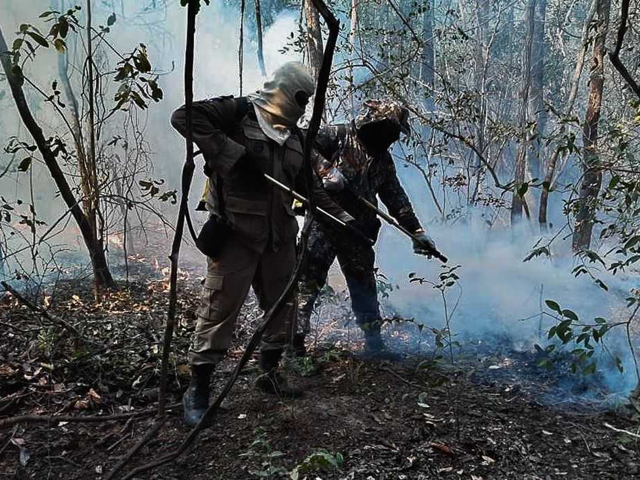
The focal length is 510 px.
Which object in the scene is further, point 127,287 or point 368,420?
point 127,287

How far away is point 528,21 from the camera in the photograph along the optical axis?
13.1 metres

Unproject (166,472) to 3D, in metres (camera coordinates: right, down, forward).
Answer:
(-0.70, 1.07, 2.39)

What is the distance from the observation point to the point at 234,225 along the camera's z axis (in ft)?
9.32

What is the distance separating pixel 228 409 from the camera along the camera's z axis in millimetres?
3016

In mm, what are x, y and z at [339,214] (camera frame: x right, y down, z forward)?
(136, -171, 3392)

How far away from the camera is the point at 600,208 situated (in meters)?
4.63

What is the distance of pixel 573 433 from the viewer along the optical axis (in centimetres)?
291

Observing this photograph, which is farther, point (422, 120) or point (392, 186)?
point (422, 120)

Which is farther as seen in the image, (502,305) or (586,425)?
(502,305)

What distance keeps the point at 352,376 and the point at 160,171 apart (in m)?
8.68

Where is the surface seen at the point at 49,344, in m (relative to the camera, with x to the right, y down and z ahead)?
(-1.74, 0.67, 3.38)

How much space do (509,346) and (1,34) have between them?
15.9ft

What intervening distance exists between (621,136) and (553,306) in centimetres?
205

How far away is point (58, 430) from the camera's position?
277 cm

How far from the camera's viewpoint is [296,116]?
296cm

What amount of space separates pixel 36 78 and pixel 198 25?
3.26 m

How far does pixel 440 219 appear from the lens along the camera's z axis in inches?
397

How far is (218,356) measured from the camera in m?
2.89

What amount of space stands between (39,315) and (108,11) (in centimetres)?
880

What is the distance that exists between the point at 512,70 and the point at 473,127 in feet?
28.3

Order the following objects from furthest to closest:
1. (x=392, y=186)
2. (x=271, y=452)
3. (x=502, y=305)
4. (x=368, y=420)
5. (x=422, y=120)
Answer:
(x=422, y=120) → (x=502, y=305) → (x=392, y=186) → (x=368, y=420) → (x=271, y=452)

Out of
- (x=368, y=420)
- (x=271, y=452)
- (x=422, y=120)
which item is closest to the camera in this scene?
(x=271, y=452)
